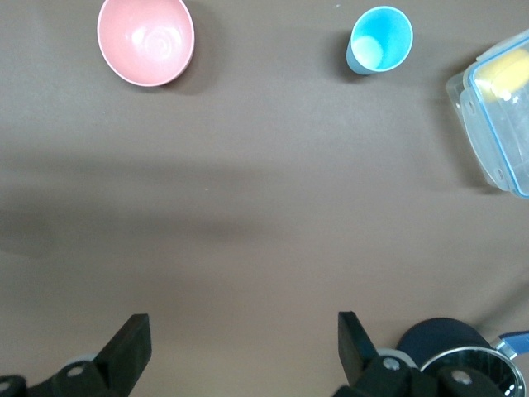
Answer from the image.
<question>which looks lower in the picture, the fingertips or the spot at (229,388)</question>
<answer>the spot at (229,388)</answer>
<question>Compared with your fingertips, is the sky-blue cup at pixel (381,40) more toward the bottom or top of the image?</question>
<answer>top</answer>
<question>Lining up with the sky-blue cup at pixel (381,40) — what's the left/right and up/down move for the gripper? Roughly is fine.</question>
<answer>right: 18 cm, up: 25 cm</answer>
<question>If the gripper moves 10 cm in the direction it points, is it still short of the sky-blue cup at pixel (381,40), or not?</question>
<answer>yes</answer>
